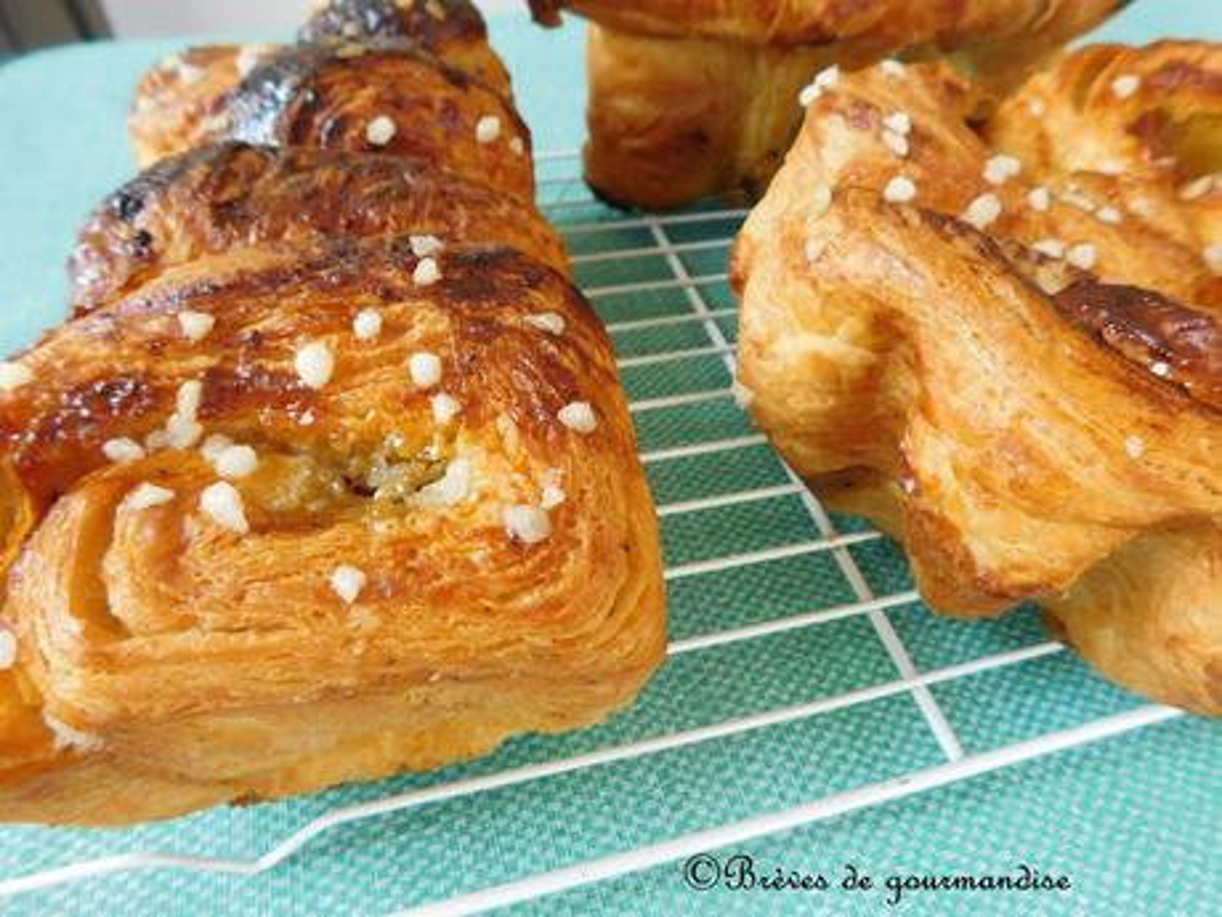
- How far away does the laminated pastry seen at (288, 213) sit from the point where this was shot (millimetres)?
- Depth: 346 mm.
